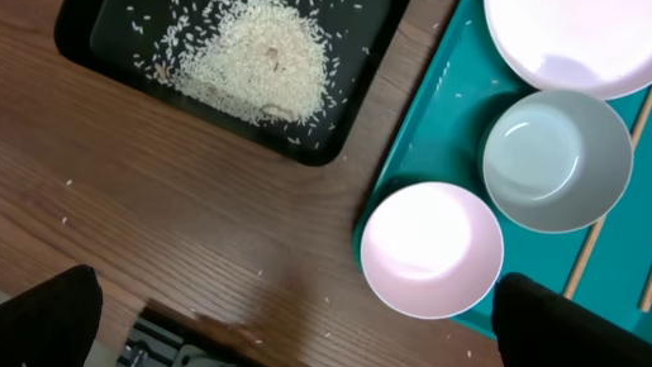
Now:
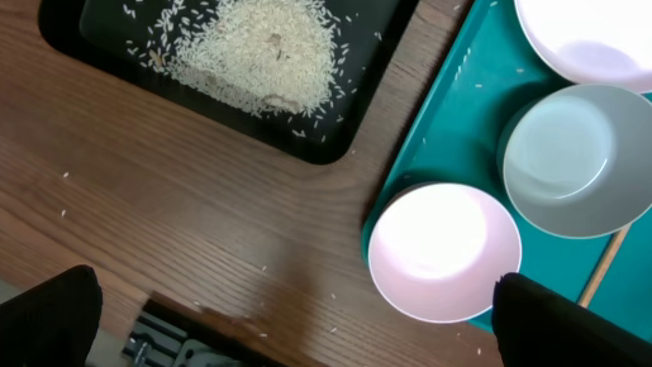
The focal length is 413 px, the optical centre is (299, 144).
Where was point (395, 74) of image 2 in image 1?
[382, 85]
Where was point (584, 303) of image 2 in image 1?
[566, 301]
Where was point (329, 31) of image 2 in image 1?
[322, 46]
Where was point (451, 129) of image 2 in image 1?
[434, 136]
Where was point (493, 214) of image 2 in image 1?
[475, 212]
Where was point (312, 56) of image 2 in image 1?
[306, 68]
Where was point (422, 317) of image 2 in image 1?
[413, 313]
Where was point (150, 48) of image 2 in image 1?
[155, 62]
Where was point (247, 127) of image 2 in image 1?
[245, 132]
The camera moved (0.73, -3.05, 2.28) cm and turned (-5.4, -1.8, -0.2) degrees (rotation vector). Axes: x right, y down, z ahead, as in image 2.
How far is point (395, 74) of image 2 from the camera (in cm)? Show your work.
In image 1: (382, 85)
Lens distortion: small
Without the rotation = (382, 85) rotated by (5.4, 1.8, 0.2) degrees = (398, 44)
Disparity in y = 44 - 74 = -30 px
Pixels from centre = 44 - 144 = -100 px
Depth = (focal length * move down - pixels from centre * move ahead) / disparity = (413 * (-3.05) - (-100) * 2.28) / (-30) = (-1259.65 - (-228)) / (-30) = -1031.65 / (-30) = 34.4 cm
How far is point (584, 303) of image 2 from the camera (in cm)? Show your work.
In image 1: (566, 301)
Lens distortion: small
Without the rotation = (566, 301) rotated by (5.4, 1.8, 0.2) degrees = (576, 262)
Disparity in y = 262 - 303 = -41 px
Pixels from centre = 262 - 144 = 118 px
Depth = (focal length * move down - pixels from centre * move ahead) / disparity = (413 * (-3.05) - 118 * 2.28) / (-41) = (-1259.65 - 269.04) / (-41) = -1528.69 / (-41) = 37.3 cm
